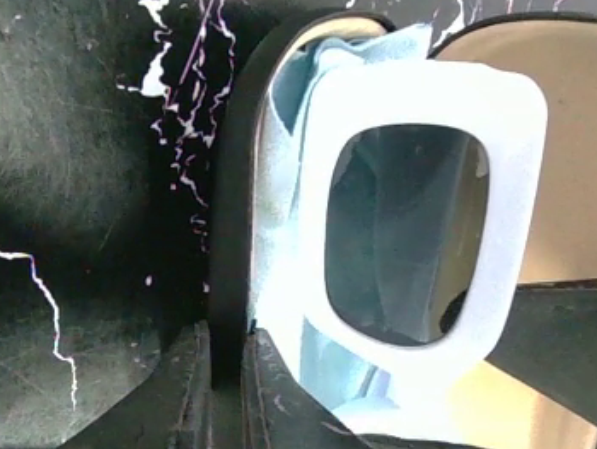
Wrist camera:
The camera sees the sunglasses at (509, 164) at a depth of 133 mm.
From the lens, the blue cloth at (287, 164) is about 129 mm away.
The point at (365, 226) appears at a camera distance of 143 mm.
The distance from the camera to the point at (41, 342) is 133 mm.
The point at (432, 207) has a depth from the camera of 145 mm.
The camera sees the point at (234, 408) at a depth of 145 mm.
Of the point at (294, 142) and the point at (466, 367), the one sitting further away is the point at (466, 367).
